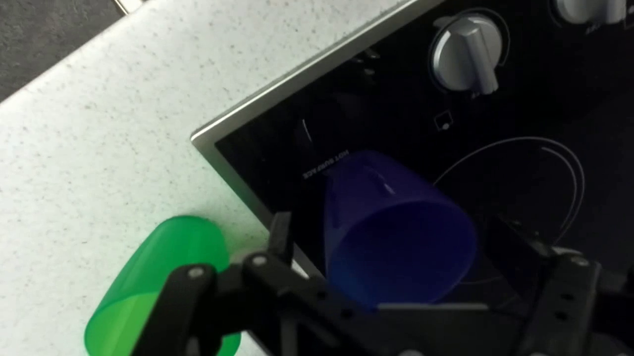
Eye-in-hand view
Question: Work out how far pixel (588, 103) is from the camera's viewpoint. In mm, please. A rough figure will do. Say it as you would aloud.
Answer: two hundred forty-six millimetres

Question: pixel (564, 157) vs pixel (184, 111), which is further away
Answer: pixel (564, 157)

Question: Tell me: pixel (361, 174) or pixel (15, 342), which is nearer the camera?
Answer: pixel (361, 174)

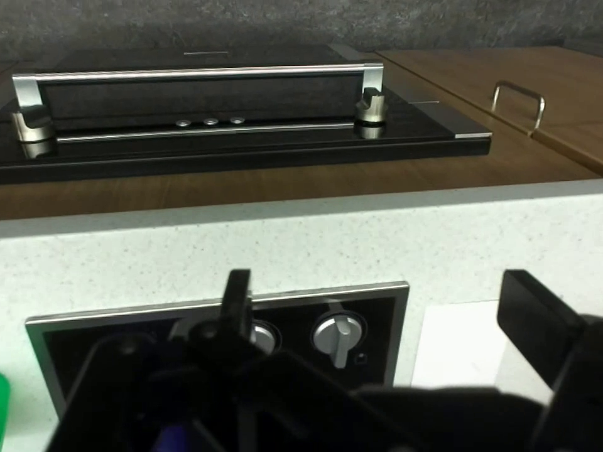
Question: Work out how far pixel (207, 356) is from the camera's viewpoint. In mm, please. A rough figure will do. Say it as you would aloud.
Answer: one hundred five millimetres

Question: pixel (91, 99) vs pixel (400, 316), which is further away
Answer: pixel (91, 99)

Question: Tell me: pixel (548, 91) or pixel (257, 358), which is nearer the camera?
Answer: pixel (257, 358)

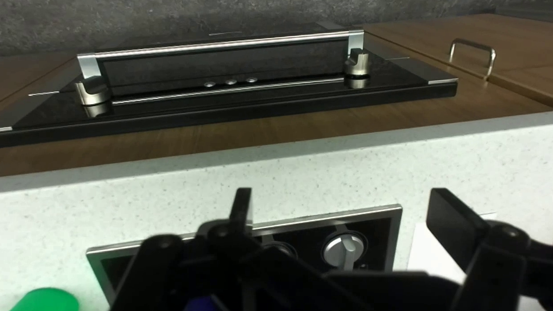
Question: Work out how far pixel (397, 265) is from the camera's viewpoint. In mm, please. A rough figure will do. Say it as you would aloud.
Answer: three hundred sixty-eight millimetres

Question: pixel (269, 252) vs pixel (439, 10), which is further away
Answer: pixel (439, 10)

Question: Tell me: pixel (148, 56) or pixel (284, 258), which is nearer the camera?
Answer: pixel (284, 258)

